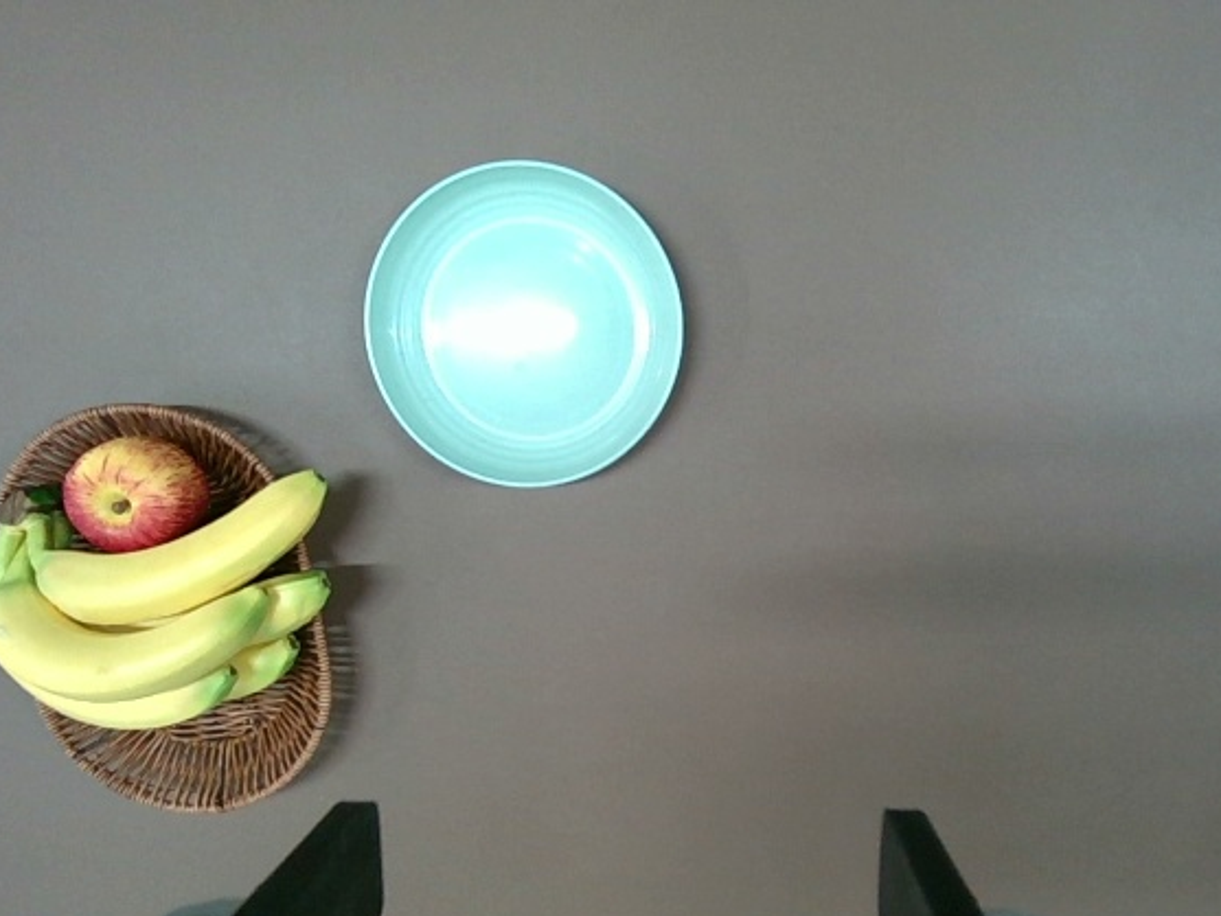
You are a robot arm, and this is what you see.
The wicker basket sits 59.7 cm from the camera.
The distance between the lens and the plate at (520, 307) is 54.2 cm.
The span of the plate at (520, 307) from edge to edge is 19.7 cm.
